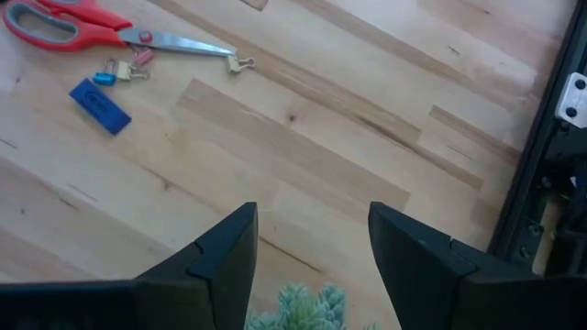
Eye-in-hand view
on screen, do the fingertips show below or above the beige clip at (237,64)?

below

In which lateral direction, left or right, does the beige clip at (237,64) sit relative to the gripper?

left

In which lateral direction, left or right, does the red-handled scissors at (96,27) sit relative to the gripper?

left

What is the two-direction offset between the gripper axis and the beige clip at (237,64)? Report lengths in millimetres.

59 mm to the left / 46 mm up

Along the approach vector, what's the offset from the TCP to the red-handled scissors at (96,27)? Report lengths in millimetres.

181 mm

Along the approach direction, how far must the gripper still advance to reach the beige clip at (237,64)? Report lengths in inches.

7.1 in

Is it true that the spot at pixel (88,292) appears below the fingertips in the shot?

yes

